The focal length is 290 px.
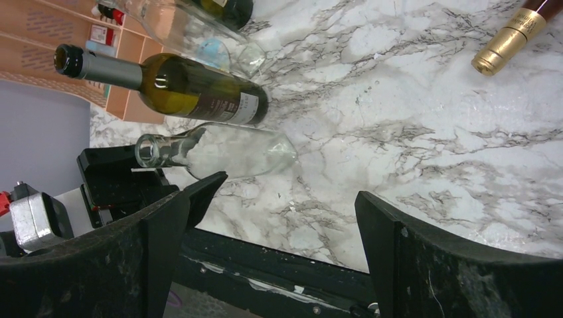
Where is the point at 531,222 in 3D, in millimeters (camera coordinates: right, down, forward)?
(283, 70, 324)

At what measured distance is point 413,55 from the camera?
1.240ft

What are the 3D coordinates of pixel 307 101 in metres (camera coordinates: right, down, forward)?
(0.038, -0.093, 0.453)

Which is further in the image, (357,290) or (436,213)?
(357,290)

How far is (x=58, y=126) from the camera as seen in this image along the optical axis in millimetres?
724

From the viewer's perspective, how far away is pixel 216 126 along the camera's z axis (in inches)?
12.44

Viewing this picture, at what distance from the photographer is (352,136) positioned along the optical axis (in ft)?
1.38

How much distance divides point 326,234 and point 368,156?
0.14 metres

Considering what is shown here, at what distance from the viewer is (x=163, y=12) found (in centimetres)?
34.4

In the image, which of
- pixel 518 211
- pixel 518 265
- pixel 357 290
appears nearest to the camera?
pixel 518 265

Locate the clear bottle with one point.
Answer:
(220,150)

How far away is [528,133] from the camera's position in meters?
0.32

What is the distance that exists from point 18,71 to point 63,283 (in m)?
0.79

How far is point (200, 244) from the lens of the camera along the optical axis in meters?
0.57

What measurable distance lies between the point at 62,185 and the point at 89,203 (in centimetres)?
60.5

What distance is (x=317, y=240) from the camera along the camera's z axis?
0.45 meters

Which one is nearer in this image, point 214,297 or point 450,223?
point 450,223

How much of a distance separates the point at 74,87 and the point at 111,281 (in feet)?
2.48
